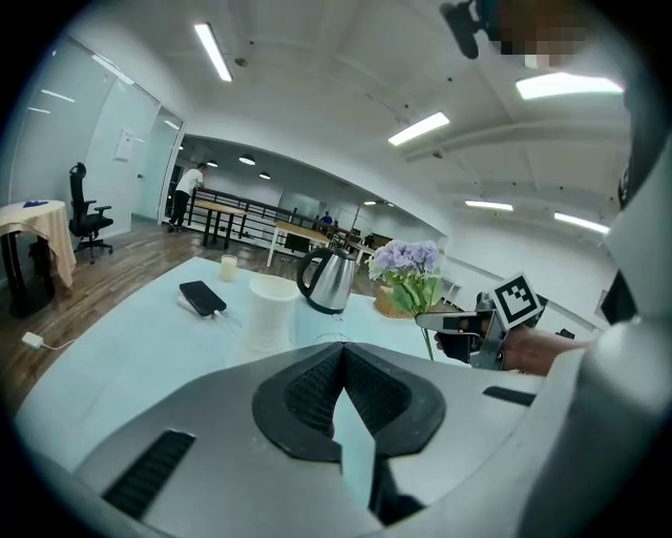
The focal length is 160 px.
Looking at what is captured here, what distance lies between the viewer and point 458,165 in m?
2.362

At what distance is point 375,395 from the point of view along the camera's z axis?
7.1 cm

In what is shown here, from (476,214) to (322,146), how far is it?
188.62 inches

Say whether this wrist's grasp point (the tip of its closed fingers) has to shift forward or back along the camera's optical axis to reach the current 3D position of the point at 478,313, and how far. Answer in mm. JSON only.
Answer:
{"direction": "forward", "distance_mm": 73}

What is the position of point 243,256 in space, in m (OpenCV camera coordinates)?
(-1.681, -0.174, 2.516)

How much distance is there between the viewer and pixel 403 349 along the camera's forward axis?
0.472 m

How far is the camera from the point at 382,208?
5.136m

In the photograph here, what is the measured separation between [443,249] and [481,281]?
65.01 inches

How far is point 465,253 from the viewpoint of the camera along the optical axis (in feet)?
13.364

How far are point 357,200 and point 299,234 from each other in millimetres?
3219

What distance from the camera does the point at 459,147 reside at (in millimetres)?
2114

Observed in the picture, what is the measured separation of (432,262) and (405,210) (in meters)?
4.430

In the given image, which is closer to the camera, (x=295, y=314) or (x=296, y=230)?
(x=295, y=314)

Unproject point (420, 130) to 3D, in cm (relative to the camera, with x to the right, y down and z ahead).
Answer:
(113.5, -191.5, 167.8)

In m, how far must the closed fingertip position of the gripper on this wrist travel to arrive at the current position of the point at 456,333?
0.197

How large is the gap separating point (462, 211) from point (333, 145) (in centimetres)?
447.9

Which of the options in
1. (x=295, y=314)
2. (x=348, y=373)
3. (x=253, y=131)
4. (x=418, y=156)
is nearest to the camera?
(x=348, y=373)

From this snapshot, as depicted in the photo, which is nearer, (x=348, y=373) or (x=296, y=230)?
(x=348, y=373)

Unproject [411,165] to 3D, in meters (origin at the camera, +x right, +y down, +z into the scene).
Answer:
(1.890, -2.688, 3.582)

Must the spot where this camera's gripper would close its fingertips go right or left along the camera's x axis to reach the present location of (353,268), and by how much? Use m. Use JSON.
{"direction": "right", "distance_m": 0.041}

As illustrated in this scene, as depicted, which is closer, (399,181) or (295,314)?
(295,314)

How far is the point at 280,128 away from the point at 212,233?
2613 mm

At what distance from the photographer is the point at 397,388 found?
0.059m

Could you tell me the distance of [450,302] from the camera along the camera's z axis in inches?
166.36

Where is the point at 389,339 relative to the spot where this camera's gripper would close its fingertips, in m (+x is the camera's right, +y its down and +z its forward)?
(0.160, 0.196, 0.391)

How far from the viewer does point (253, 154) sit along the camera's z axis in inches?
144.30

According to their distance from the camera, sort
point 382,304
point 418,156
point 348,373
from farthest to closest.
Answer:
point 418,156, point 382,304, point 348,373
